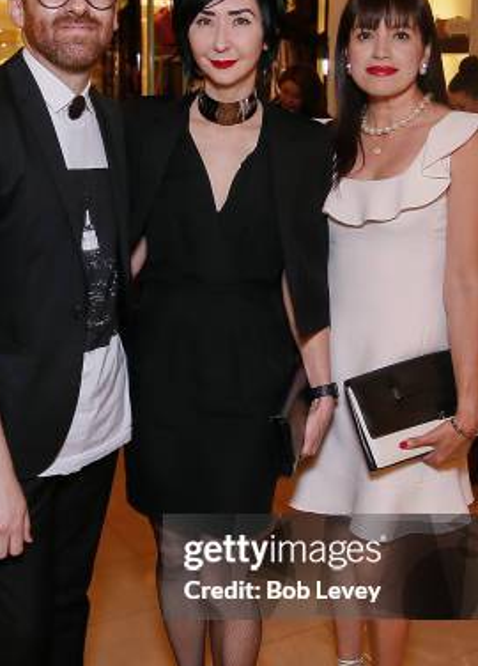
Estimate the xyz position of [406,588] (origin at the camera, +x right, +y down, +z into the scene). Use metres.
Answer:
(0.45, 0.68, 2.56)

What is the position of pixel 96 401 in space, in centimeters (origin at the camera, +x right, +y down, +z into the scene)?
(-24, 12, 165)

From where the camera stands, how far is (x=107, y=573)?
116 inches

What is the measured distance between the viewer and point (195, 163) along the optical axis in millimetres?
1717

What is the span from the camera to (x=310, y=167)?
1760mm

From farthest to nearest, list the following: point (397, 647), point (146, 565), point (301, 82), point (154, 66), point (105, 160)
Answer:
point (154, 66), point (301, 82), point (146, 565), point (397, 647), point (105, 160)

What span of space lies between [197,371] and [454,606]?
143 centimetres

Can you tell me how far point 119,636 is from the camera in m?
2.59

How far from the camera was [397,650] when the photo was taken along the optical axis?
204cm

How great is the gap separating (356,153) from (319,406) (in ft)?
1.61

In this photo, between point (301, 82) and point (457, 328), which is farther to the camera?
point (301, 82)

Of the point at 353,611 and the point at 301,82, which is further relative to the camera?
the point at 301,82

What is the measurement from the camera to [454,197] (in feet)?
5.85

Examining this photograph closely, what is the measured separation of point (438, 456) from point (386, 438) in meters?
0.13

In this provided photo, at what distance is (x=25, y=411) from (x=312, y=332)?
0.56 m

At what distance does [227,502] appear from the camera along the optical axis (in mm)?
1779

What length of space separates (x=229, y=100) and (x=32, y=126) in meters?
0.39

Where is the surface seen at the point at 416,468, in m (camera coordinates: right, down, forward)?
(0.35, 0.27, 1.91)

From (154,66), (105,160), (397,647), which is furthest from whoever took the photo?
(154,66)

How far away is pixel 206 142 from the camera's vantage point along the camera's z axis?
1.74m

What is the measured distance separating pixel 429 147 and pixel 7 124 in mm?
768

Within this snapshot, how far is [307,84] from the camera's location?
470cm
